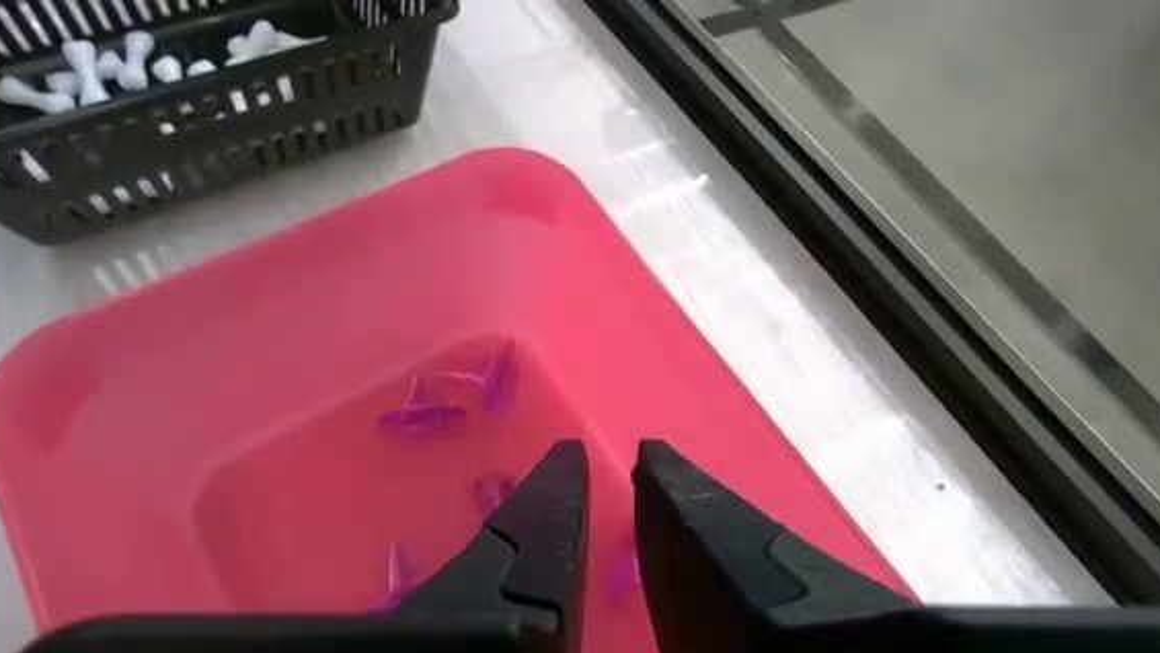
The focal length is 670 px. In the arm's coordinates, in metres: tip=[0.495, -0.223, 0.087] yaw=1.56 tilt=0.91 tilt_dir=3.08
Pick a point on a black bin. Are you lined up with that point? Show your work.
Black bin: pixel (74, 173)
Spot straight below the gripper: (580, 595)
Offset right in the picture ≈ -0.147 m
Offset up in the picture ≈ 0.103 m
Picture right, in the arm's axes = (cos(yaw), sin(yaw)) = (cos(1.56), sin(1.56)) = (0.011, 1.000)
Picture up, in the arm's axes = (-sin(yaw), cos(yaw)) = (-1.000, 0.011)
Move = offset right × picture right + offset up × picture up = -0.147 × (0.011, 1.000) + 0.103 × (-1.000, 0.011) = (-0.105, -0.146) m
Goal = tip + move = (0.495, -0.223) + (-0.105, -0.146) = (0.390, -0.369) m
Length of the move = √((-0.105)² + (-0.146)²) = 0.180 m
Lined up (within 0.02 m)? 0.180 ≥ 0.02, so no
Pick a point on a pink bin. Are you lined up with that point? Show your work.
Pink bin: pixel (206, 483)
Spot straight below the gripper: (580, 595)
Offset right in the picture ≈ -0.100 m
Offset up in the picture ≈ 0.025 m
Picture right, in the arm's axes = (cos(yaw), sin(yaw)) = (cos(1.56), sin(1.56)) = (0.011, 1.000)
Picture up, in the arm's axes = (-sin(yaw), cos(yaw)) = (-1.000, 0.011)
Move = offset right × picture right + offset up × picture up = -0.100 × (0.011, 1.000) + 0.025 × (-1.000, 0.011) = (-0.026, -0.100) m
Goal = tip + move = (0.495, -0.223) + (-0.026, -0.100) = (0.469, -0.323) m
Length of the move = √((-0.026)² + (-0.100)²) = 0.103 m
Lined up (within 0.02 m)? 0.103 ≥ 0.02, so no
